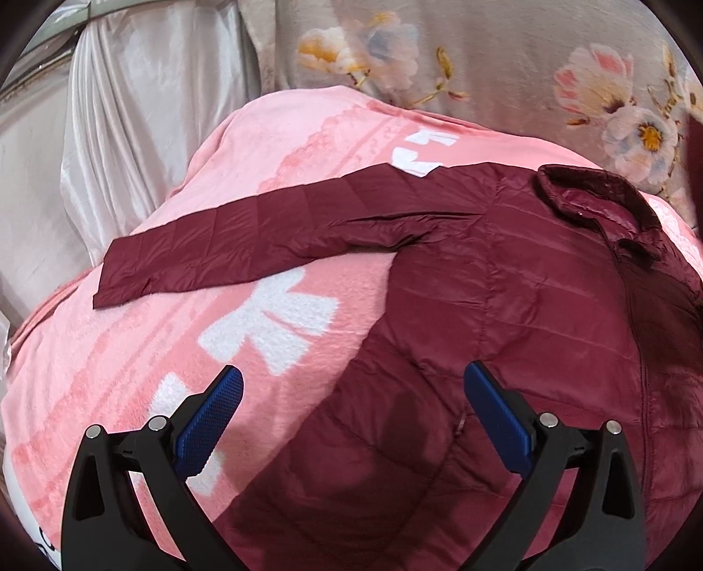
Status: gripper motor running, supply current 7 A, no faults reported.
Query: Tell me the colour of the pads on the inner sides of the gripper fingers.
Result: The pads are blue.
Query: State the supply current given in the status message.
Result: 7 A
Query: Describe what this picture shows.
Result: A dark red quilted jacket lies spread out on a pink blanket with a white bow pattern, with floral fabric and pale curtain-like cloth behind it and a gripper's two black fingers in the foreground.
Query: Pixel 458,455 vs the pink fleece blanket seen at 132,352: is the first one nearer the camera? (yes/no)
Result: yes
